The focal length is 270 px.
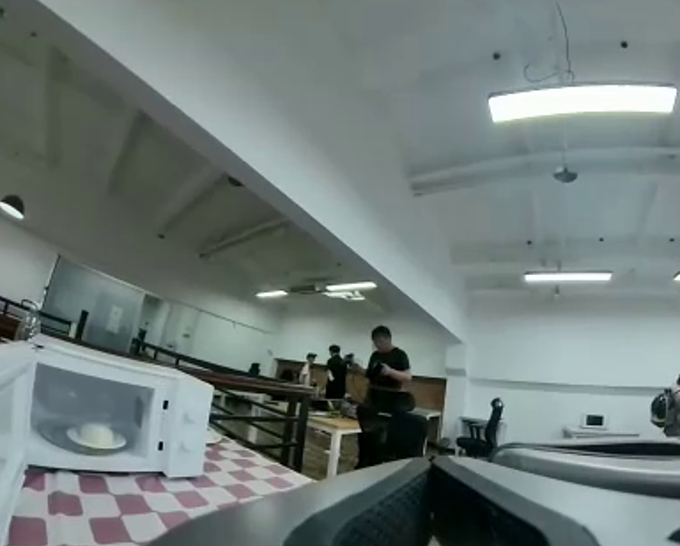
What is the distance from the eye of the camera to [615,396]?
2.321 meters

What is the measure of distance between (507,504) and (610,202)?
3642 millimetres

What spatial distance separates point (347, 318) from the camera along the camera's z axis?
5.703 m

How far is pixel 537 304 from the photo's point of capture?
368.3 centimetres

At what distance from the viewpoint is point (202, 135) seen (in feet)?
4.756

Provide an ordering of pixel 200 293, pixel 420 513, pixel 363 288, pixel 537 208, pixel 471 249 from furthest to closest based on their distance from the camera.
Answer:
pixel 200 293 > pixel 363 288 > pixel 471 249 > pixel 537 208 > pixel 420 513

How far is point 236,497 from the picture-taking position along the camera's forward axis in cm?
52.3

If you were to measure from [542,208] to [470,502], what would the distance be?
3.534 m

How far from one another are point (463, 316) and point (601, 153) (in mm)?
3227

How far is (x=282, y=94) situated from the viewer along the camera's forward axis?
181.2 centimetres

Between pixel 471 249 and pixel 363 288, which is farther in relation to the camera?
pixel 363 288

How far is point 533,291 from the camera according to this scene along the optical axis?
3.749m

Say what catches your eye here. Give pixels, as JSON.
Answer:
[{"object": "person", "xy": [383, 378]}]

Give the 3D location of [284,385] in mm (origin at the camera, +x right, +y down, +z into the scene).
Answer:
(-389, 712, 1696)

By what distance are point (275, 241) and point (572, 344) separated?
17.347 feet

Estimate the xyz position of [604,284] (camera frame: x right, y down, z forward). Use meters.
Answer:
(4.045, 0.000, 2.878)

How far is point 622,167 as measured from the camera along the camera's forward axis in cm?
160.0

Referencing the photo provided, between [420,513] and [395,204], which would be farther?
[395,204]
